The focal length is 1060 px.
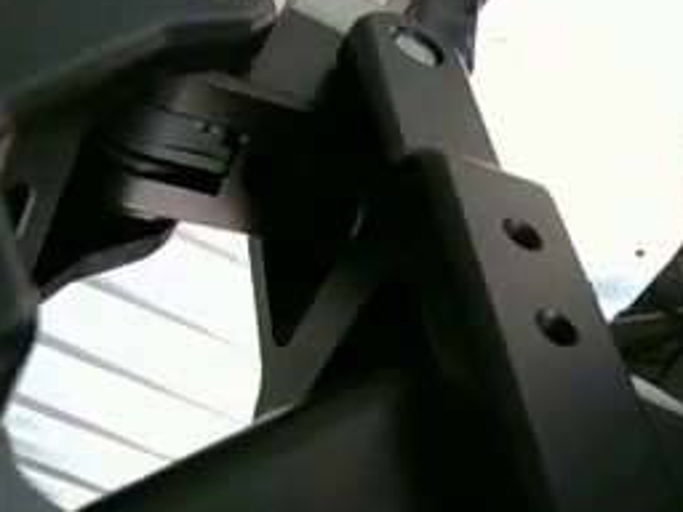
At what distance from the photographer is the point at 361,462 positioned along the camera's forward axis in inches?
3.01

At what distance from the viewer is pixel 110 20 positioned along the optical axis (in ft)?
0.327

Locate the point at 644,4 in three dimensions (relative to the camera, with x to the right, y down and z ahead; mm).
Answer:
(40, -34, 139)

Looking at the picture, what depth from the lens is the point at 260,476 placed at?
7.3cm

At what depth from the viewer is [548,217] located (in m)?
0.096

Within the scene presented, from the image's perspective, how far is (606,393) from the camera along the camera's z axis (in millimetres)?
79

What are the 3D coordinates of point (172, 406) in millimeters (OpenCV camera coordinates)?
(-69, 63, 456)

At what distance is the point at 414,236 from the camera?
0.092 metres

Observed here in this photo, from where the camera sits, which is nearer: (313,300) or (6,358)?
(6,358)

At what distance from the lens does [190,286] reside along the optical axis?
0.407 m

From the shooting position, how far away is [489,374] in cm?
7.7

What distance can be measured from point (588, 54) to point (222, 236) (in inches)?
10.18

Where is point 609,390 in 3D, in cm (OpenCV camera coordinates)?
(2.1, 1.0, 7.9)

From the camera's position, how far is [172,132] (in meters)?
0.113

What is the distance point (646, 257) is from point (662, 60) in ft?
0.108

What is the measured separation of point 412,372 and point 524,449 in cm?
1.6

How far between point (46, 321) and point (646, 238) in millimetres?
314
